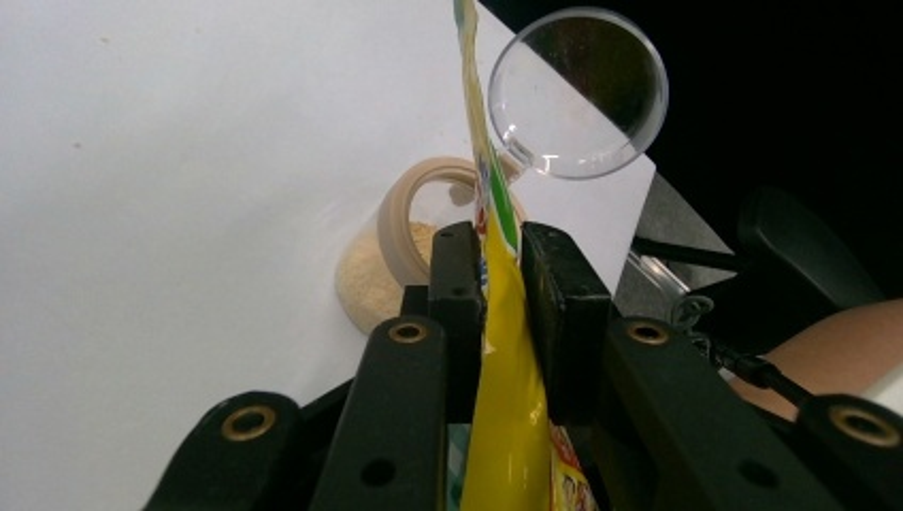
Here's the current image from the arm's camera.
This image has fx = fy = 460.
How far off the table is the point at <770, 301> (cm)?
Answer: about 5.5 cm
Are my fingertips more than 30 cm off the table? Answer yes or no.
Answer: no
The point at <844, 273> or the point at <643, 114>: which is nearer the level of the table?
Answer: the point at <844, 273>
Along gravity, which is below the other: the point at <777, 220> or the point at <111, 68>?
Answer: the point at <111, 68>
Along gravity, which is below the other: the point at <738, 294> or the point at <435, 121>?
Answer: the point at <435, 121>
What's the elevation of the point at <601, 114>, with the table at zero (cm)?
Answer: about 14.3 cm
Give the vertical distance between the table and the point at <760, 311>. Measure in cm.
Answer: about 3.9 cm
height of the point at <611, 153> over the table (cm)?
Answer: about 13.7 cm
